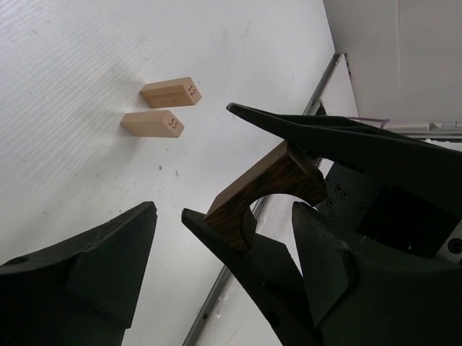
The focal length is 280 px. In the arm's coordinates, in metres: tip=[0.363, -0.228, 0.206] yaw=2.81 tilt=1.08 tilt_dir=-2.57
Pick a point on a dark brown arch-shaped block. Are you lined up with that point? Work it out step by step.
Dark brown arch-shaped block: at (268, 186)
Where the gripper would land if it went straight down: (222, 207)
Gap right in the image ≈ 0.007 m
Gap up in the image ≈ 0.013 m
Image right, in the arm's axes = (cos(yaw), sin(yaw)) = (cos(2.81), sin(2.81)) = (-0.946, 0.326)
Image up, in the arm's axes = (-sin(yaw), cos(yaw)) = (-0.326, -0.946)
Move = gap right × image right + gap up × image up = 0.007 × (-0.946, 0.326) + 0.013 × (-0.326, -0.946) = (-0.011, -0.010) m
Goal = tip + move = (0.363, -0.228) + (-0.011, -0.010) = (0.352, -0.238) m
Length of the move = √((-0.011)² + (-0.010)²) = 0.015 m
Lined up (within 0.02 m)? 0.015 < 0.02, so yes
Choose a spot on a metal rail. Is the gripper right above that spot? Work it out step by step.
Metal rail: at (214, 297)
Where the gripper would land if it went straight down: (222, 207)
Gap right in the image ≈ 0.197 m, after correcting for the viewing angle (in raw pixels, the point is left of the landing spot)
Gap up in the image ≈ -0.215 m
Image right, in the arm's axes = (cos(yaw), sin(yaw)) = (cos(2.81), sin(2.81)) = (-0.946, 0.326)
Image up, in the arm's axes = (-sin(yaw), cos(yaw)) = (-0.326, -0.946)
Move = gap right × image right + gap up × image up = 0.197 × (-0.946, 0.326) + (-0.215) × (-0.326, -0.946) = (-0.116, 0.268) m
Goal = tip + move = (0.363, -0.228) + (-0.116, 0.268) = (0.247, 0.040) m
Length of the move = √((-0.116)² + 0.268²) = 0.292 m
Lined up (within 0.02 m)? 0.292 ≥ 0.02, so no
